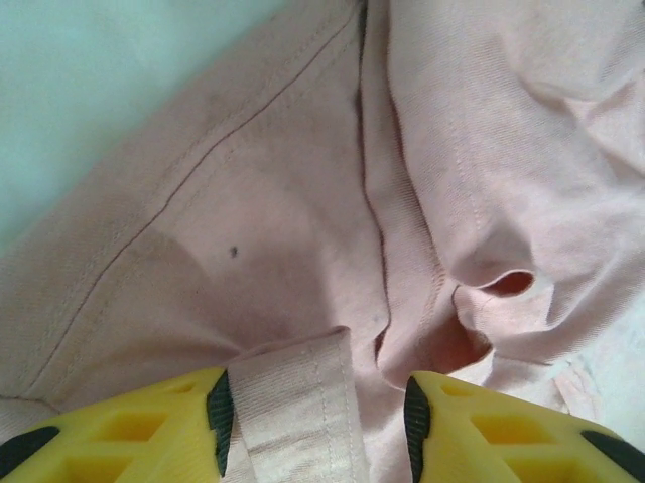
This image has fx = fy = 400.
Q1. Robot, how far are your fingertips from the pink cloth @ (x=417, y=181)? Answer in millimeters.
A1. 63 millimetres

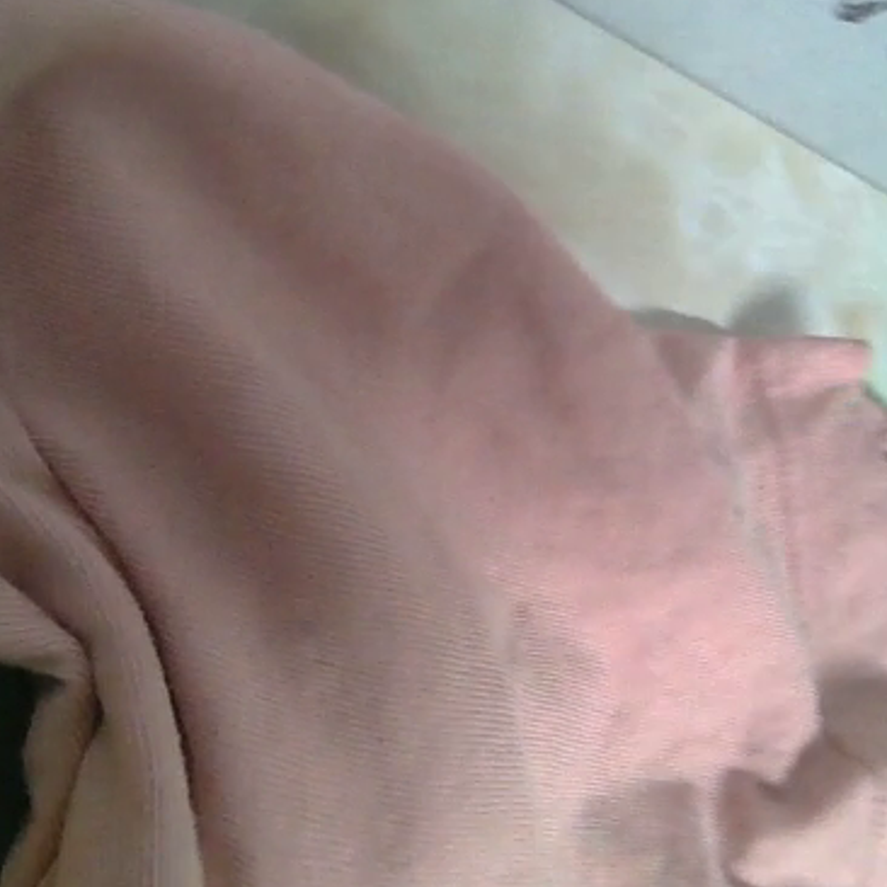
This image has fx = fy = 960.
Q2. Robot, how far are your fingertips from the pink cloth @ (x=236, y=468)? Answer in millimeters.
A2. 39 millimetres

